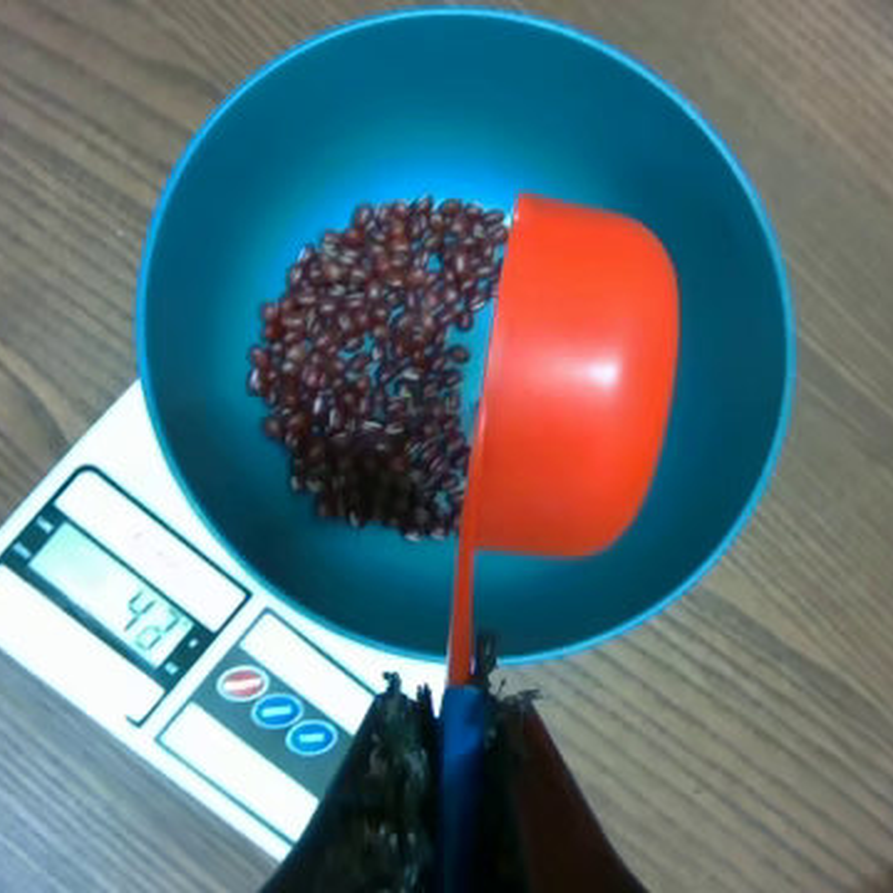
how long the display at (105, 591) in real life
Probably 5.1cm.
Jaw opening for the display at (105, 591)?
I'd put it at 1.9cm.
distance from camera to the bowl at (479, 107)?
Around 23.5cm.
